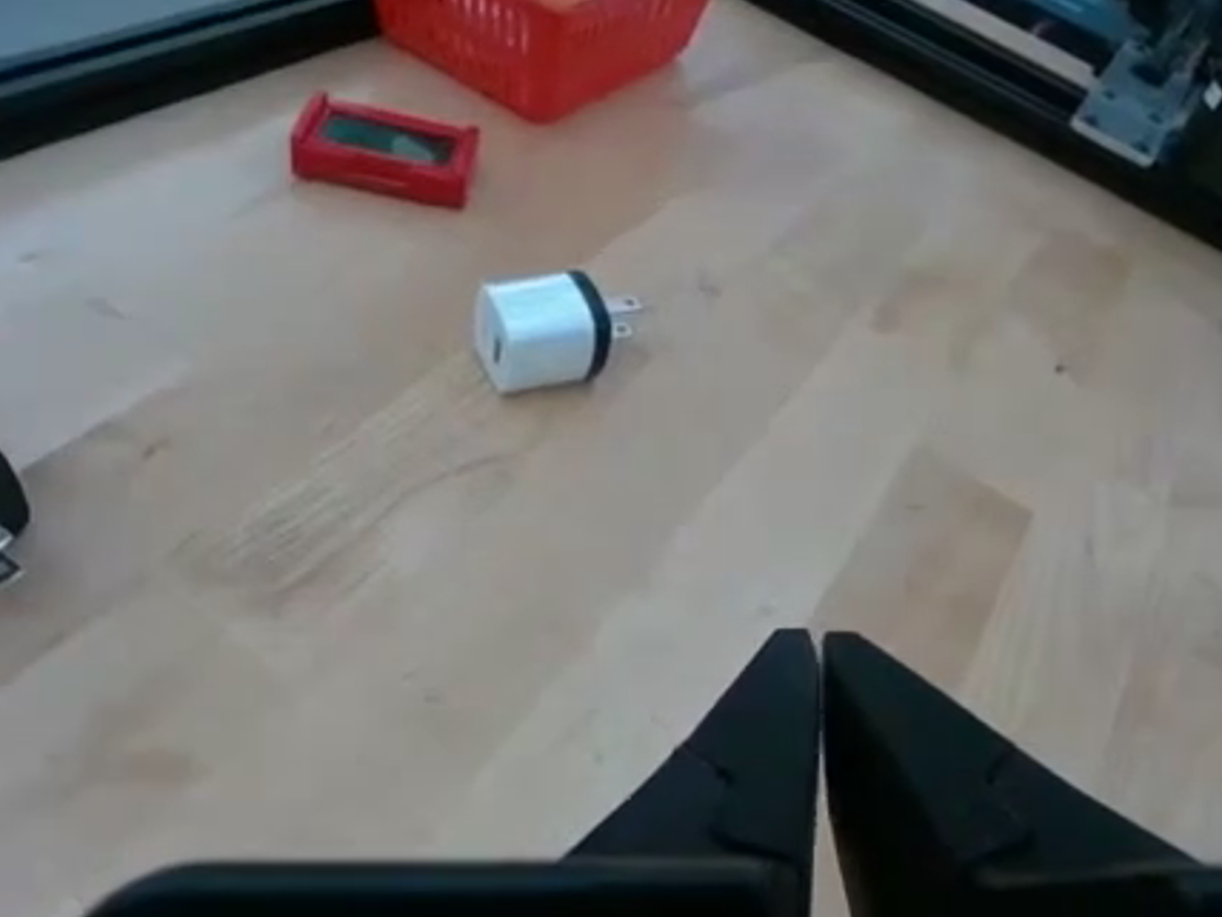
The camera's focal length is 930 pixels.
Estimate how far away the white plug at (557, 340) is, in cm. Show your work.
Real span ~ 3.3 cm
Opposite edges: (547, 276), (564, 383)
Apparent span = sqrt((564 - 547)**2 + (383 - 276)**2) = 108 px
Depth = focal length * real span / apparent span = 930 * 3.3 / 108 = 28.4 cm
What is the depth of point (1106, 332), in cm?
41.5
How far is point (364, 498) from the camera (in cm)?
25.2
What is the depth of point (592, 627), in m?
0.246
